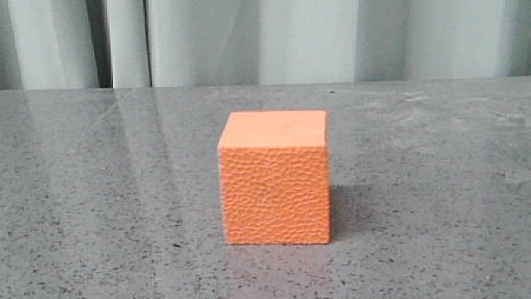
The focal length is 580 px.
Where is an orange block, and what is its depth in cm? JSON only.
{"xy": [276, 175], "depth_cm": 31.0}
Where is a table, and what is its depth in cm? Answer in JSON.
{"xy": [522, 277], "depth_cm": 29.5}
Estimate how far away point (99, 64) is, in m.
0.670
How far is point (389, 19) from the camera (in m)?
0.634
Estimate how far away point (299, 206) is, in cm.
31.8
